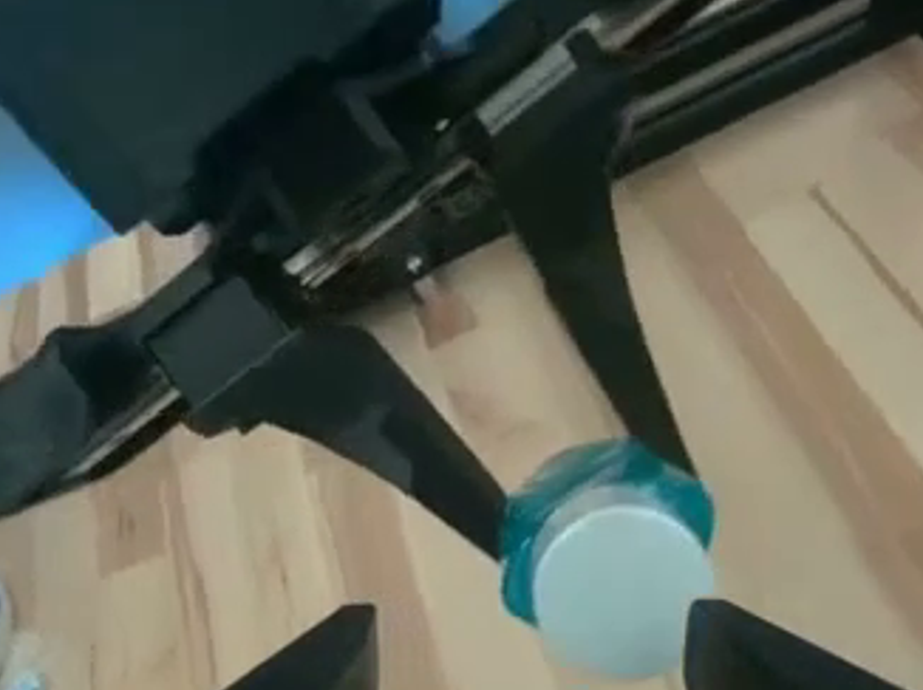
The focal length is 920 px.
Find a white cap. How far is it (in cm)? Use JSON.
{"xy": [627, 572], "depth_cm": 11.1}
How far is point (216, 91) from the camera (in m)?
0.108
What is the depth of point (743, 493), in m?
0.406
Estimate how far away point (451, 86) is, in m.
0.162
